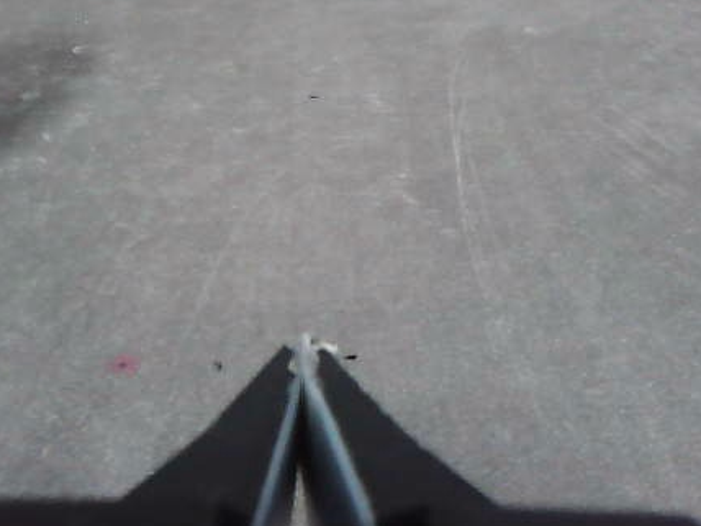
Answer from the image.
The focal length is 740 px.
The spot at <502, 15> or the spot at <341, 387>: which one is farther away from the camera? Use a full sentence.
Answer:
Given the spot at <502, 15> and the spot at <341, 387>, the farther one from the lens is the spot at <502, 15>.
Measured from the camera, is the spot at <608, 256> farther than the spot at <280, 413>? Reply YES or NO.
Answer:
YES
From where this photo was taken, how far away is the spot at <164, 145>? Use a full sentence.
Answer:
The spot at <164, 145> lies at roughly 424 millimetres from the camera.
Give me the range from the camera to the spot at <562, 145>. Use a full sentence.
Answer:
The camera is separated from the spot at <562, 145> by 442 millimetres.
